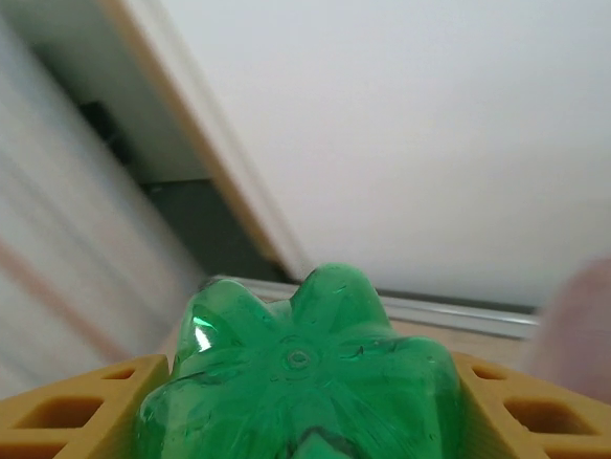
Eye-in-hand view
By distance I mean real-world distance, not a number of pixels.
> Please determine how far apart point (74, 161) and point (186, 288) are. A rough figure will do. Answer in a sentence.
A straight line from point (74, 161) to point (186, 288) would be 389 millimeters long.
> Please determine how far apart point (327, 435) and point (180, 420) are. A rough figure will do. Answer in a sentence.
A straight line from point (327, 435) to point (180, 420) would be 23 millimeters long.
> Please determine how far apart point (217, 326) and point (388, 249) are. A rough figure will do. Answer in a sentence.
A straight line from point (217, 326) to point (388, 249) would be 672 millimeters long.
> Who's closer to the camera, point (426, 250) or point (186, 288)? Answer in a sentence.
From the camera's viewpoint, the closer of point (426, 250) and point (186, 288) is point (426, 250).
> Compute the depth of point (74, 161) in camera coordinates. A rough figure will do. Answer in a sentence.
The estimated depth of point (74, 161) from the camera is 803 millimeters.
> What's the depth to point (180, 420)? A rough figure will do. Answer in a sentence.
The depth of point (180, 420) is 64 millimeters.
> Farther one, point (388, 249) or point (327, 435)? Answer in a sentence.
As for point (388, 249) and point (327, 435), the farther away is point (388, 249).
